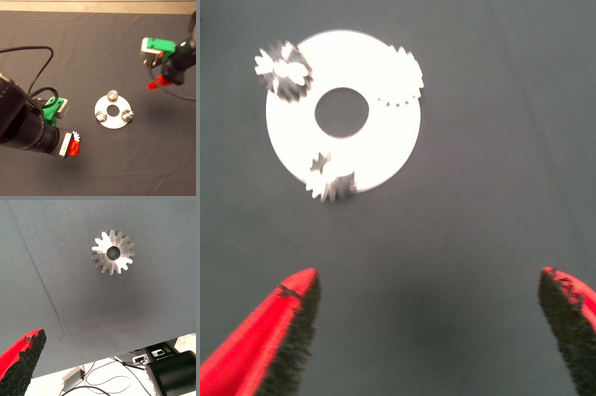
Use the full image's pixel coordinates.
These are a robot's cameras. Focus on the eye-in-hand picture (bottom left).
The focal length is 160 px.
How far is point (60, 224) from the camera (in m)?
0.20
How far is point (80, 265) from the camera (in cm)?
22.1
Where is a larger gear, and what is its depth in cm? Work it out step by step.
Position in the image: (113, 251)
Endpoints: (112, 229), (114, 270)
Size in pixels = √((114 − 112)² + (270 − 229)²) = 41 px
Actual size ≈ 4.6 cm
Depth = focal length × actual size / size in pixels = 160 × 4.6 / 41 = 18.0 cm
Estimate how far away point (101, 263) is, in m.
0.19
